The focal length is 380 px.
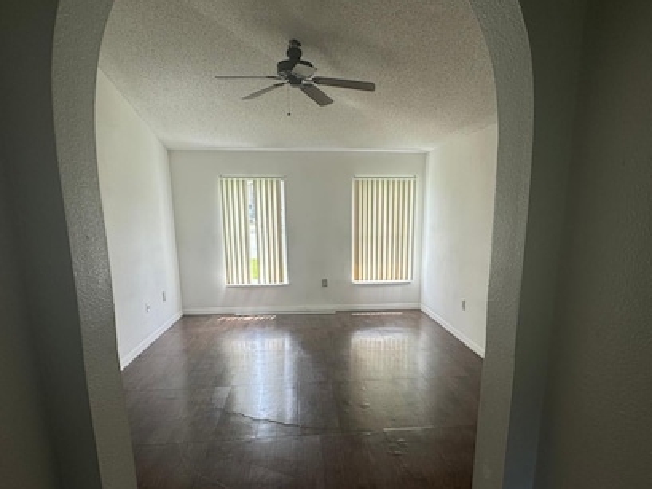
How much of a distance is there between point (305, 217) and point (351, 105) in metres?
2.16

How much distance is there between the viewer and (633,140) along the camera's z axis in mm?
627

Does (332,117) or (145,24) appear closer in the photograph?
(145,24)

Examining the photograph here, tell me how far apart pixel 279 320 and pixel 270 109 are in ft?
9.53

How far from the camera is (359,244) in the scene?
6094 mm

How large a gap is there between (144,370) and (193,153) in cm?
331

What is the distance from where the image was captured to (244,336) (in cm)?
488

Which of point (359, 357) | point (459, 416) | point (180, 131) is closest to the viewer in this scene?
point (459, 416)

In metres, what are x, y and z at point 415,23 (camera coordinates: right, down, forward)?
(0.57, -1.33, 2.54)

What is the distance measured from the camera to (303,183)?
5.94 meters

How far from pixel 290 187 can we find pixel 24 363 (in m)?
5.33

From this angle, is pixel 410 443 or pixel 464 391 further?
pixel 464 391

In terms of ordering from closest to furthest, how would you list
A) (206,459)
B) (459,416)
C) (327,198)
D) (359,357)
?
(206,459) → (459,416) → (359,357) → (327,198)

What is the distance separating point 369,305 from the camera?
20.0 feet

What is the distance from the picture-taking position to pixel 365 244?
6108 millimetres

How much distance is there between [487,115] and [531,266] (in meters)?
3.52

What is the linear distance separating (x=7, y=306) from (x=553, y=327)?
1.08m

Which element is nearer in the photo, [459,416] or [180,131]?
[459,416]

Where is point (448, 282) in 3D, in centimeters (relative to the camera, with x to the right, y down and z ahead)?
(168, 57, 498)

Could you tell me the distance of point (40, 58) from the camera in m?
0.74

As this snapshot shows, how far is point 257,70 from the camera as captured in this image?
3458 mm

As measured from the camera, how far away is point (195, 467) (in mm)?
2186

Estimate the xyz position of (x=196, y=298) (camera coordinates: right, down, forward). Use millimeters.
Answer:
(-2005, 924, 5945)
